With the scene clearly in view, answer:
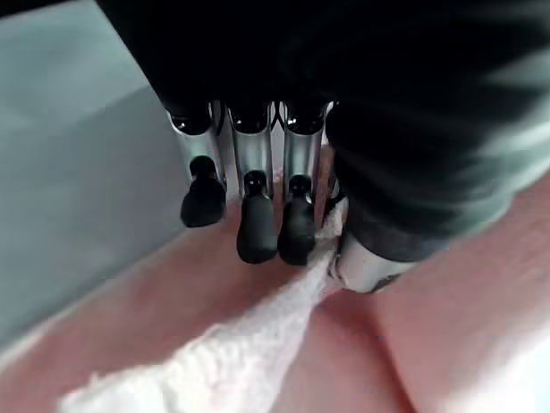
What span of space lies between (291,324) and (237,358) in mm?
33

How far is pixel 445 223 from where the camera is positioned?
0.216 ft

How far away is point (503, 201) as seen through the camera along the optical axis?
69 millimetres

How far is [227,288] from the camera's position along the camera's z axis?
154 mm

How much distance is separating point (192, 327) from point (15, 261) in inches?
3.82

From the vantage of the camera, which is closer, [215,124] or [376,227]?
[376,227]

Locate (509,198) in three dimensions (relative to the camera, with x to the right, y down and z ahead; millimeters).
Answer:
(58, -2, 69)

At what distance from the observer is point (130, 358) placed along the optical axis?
13.9cm

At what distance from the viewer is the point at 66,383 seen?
13.5 cm

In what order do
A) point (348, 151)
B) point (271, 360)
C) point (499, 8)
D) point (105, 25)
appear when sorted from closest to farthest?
1. point (499, 8)
2. point (348, 151)
3. point (105, 25)
4. point (271, 360)

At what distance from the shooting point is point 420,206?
0.064 m

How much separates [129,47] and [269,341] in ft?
0.450

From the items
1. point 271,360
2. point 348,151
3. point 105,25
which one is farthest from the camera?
point 271,360

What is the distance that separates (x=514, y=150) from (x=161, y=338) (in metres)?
0.161

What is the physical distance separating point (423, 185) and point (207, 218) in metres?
0.085

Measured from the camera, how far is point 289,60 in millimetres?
69

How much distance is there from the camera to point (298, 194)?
0.135 meters

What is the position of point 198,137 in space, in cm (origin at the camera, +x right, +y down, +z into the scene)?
(-3.1, -2.9, 11.9)

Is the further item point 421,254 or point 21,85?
point 21,85

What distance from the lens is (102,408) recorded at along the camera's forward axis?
0.132 metres

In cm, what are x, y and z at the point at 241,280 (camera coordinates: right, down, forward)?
(-1.8, 4.1, 15.5)

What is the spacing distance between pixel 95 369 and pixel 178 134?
0.122 metres

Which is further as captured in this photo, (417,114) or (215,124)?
(215,124)
